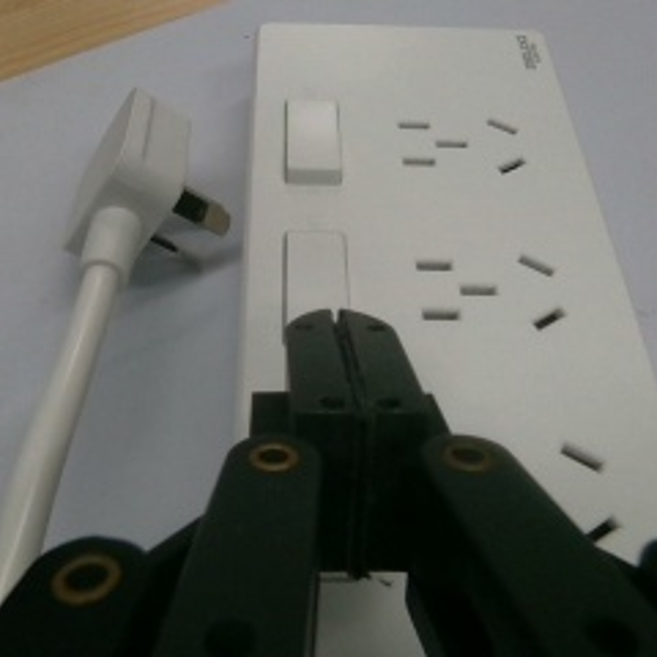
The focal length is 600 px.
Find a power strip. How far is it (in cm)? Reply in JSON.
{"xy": [428, 223], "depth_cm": 13.9}
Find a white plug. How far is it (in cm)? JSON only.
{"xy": [135, 192], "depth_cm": 13.1}
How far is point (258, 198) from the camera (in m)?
0.142
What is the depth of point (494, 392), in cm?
11.8
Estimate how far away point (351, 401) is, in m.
0.080
